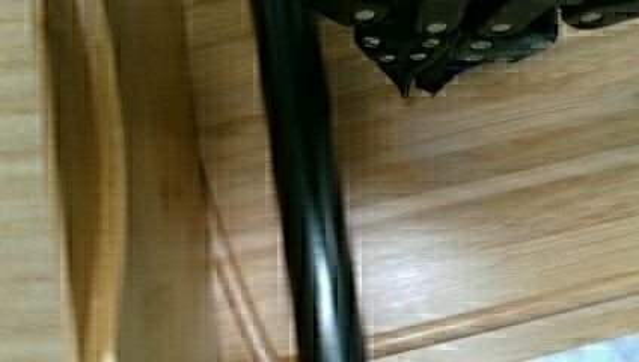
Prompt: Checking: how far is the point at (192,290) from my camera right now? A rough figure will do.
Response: 7 inches.

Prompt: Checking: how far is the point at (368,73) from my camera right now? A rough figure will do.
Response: 8 inches.

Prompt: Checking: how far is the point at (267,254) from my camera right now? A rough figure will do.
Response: 8 inches.

